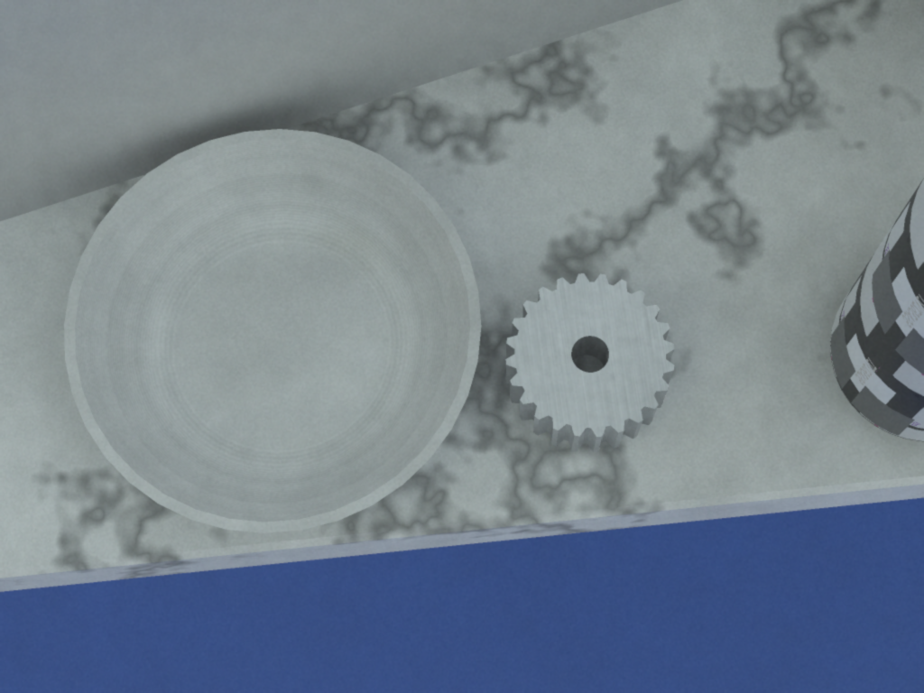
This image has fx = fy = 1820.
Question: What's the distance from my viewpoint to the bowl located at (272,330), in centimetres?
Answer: 52.4 cm

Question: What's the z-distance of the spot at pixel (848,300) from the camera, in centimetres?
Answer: 49.8 cm

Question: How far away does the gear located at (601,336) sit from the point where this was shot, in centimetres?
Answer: 50.3 cm

